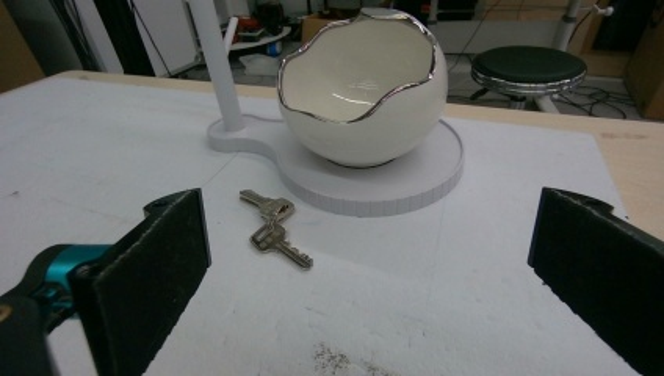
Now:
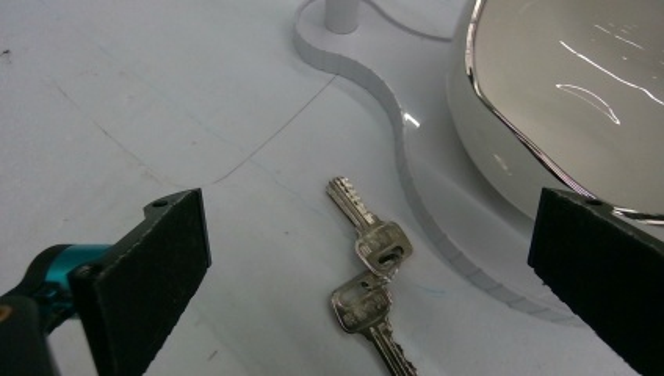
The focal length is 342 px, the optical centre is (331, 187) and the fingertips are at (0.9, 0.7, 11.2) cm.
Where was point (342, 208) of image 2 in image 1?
[249, 201]
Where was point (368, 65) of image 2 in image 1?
[253, 137]
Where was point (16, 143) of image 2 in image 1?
[27, 231]
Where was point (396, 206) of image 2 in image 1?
[283, 194]
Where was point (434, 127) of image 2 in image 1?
[295, 151]
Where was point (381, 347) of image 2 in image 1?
[284, 250]
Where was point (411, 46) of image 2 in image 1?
[278, 127]
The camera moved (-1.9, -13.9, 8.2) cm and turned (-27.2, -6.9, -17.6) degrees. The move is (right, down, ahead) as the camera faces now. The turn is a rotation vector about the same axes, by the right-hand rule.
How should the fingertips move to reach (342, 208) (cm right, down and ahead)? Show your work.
In image 1: (249, 201)
Lens distortion: small
With the camera's turn undone = (249, 201) rotated by (27.2, 6.9, 17.6) degrees = (311, 10)
Shift in y = 10 - 208 = -198 px
Pixels from centre = 10 - 187 = -177 px
Depth = (focal length * move down - pixels from centre * move ahead) / shift = (342 * (-13.9) - (-177) * 8.2) / (-198) = (-4753.8 - (-1451.4)) / (-198) = -3302.4 / (-198) = 16.7 cm
Right of the camera = (x - centre x) * depth / focal length = (342 - 331) * 16.7 / 342 = 0.5 cm
Down from the camera = (y - centre y) * depth / focal length = (208 - 187) * 16.7 / 342 = 1.0 cm
Offset = (right, down, depth) - fingertips = (0.5, 1.0, 16.7) - (0.9, 0.7, 11.2) = (-0.4, 0.3, 5.5) cm
If I closed now, would that point be between the fingertips? no
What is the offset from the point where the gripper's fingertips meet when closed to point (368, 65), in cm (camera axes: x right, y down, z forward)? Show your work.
In image 1: (253, 137)
Lens distortion: small
With the camera's turn undone = (253, 137) rotated by (27.2, 6.9, 17.6) degrees = (334, -73)
Shift in y = -73 - 65 = -138 px
Pixels from centre = -73 - 187 = -260 px
Depth = (focal length * move down - pixels from centre * move ahead) / shift = (342 * (-13.9) - (-260) * 8.2) / (-138) = (-4753.8 - (-2132)) / (-138) = -2621.8 / (-138) = 19.0 cm
Right of the camera = (x - centre x) * depth / focal length = (368 - 331) * 19.0 / 342 = 2.1 cm
Down from the camera = (y - centre y) * depth / focal length = (65 - 187) * 19.0 / 342 = -6.8 cm
Offset = (right, down, depth) - fingertips = (2.1, -6.8, 19.0) - (0.9, 0.7, 11.2) = (1.2, -7.5, 7.8) cm
If I closed now, would that point be between the fingertips? no
